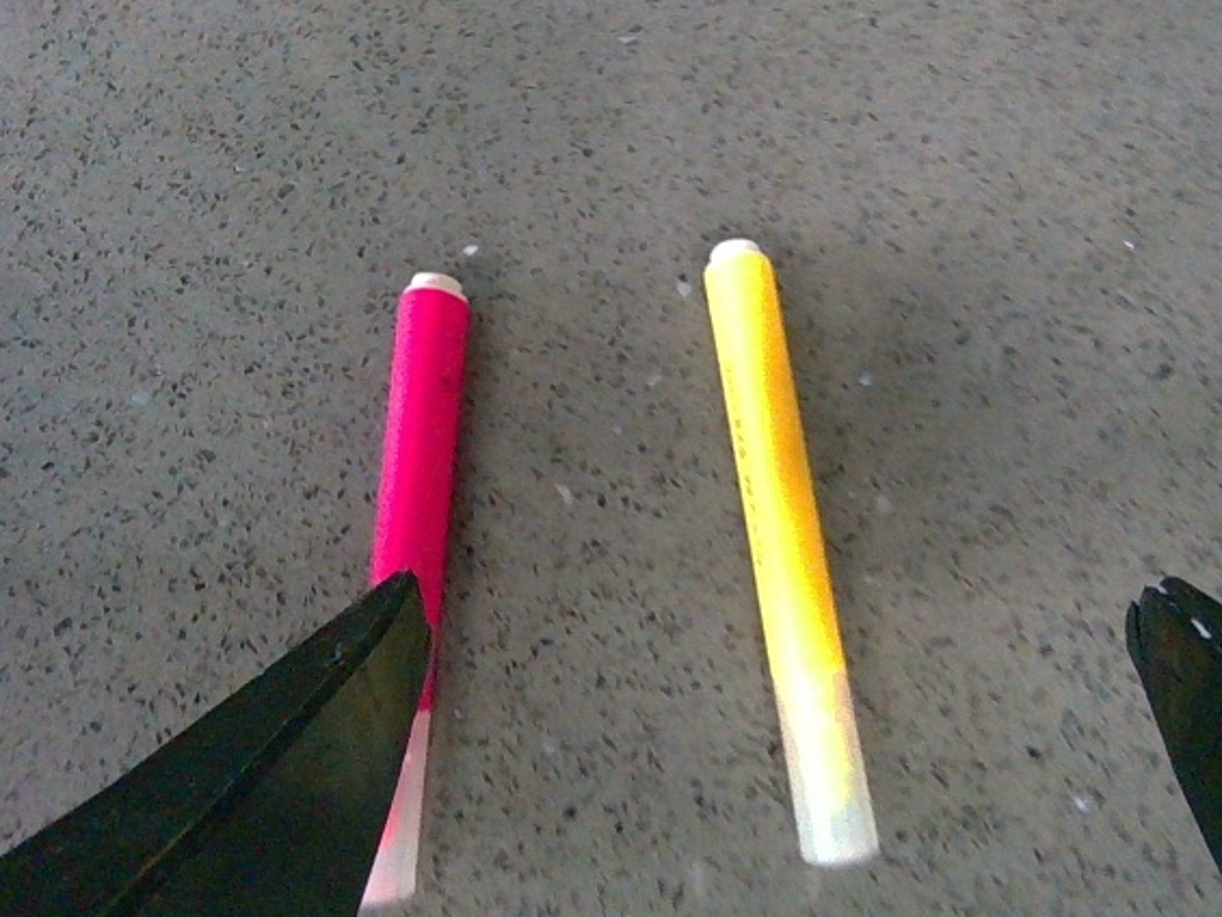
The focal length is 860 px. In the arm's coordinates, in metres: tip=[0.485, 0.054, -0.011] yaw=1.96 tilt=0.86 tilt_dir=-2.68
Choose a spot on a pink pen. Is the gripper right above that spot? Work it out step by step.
Pink pen: pixel (435, 312)
Spot straight below the gripper: (761, 647)
Offset right in the image: about -0.072 m
Offset up in the image: about 0.072 m
Image right, in the arm's axes = (cos(yaw), sin(yaw)) = (cos(1.96), sin(1.96)) = (-0.379, 0.925)
Image up, in the arm's axes = (-sin(yaw), cos(yaw)) = (-0.925, -0.379)
Move = offset right * image right + offset up * image up = -0.072 * (-0.379, 0.925) + 0.072 * (-0.925, -0.379) = (-0.039, -0.094) m
Goal = tip + move = (0.485, 0.054) + (-0.039, -0.094) = (0.446, -0.040) m
Length of the move = sqrt((-0.039)^2 + (-0.094)^2) = 0.102 m
Lined up (within 0.02 m)? 0.102 >= 0.02, so no
